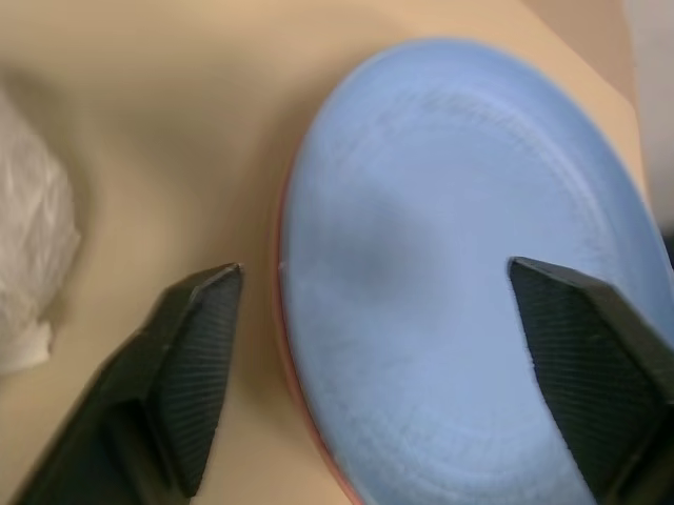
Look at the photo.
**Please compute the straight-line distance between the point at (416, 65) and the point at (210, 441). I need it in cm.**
15.5 cm

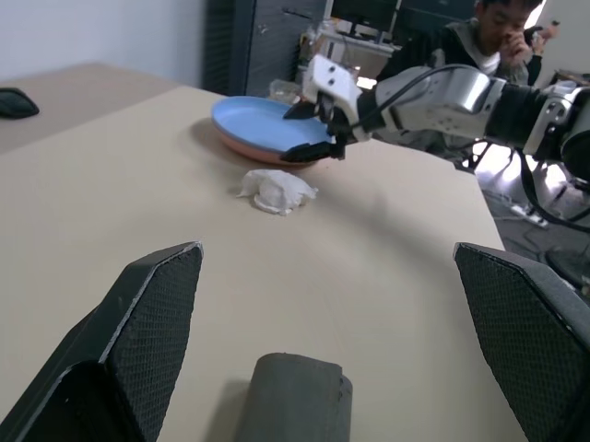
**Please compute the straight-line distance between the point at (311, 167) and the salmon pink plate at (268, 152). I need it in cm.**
7.4 cm

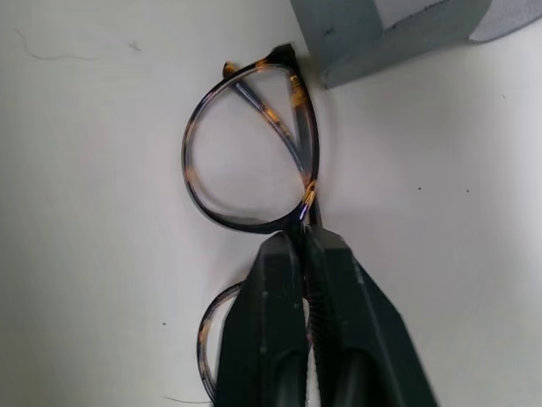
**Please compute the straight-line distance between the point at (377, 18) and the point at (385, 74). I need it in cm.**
2.8 cm

